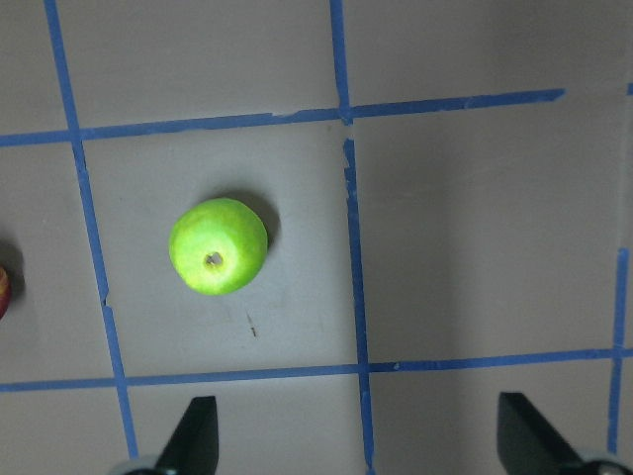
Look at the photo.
What's the camera depth reading for the surface at [4, 400]? 0.477 m
At what distance from the camera does the surface at [61, 402] appear? 0.477 m
What's the distance to the surface at [303, 101] from the camera position? 0.390 m
So which is further, the surface at [148, 64] or the surface at [536, 386]? the surface at [536, 386]
Say whether the surface at [43, 177] is located less than 0.28 m from the camera that shot this. no
In this photo, does the surface at [221, 102] lie less than 0.6 m from the point the shot was taken from? yes
